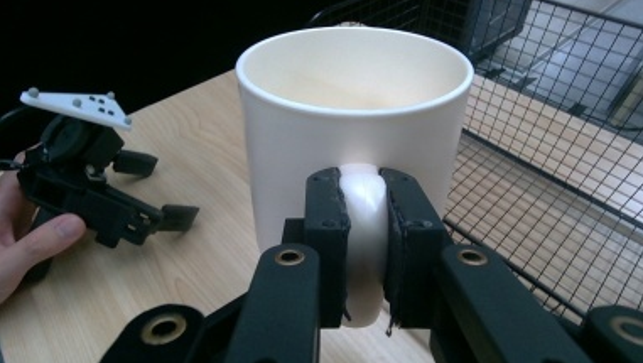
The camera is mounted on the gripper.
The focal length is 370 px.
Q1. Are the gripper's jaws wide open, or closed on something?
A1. Closed on something

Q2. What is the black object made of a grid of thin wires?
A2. It is a wire mesh basket.

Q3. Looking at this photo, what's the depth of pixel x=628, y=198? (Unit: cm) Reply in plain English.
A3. Its depth is about 35.5 centimeters.

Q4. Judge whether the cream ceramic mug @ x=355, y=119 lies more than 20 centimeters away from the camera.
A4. Nope

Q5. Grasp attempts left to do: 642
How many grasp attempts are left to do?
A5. There are 642 grasp attempts left to do.

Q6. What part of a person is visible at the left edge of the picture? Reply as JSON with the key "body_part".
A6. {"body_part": "hand"}

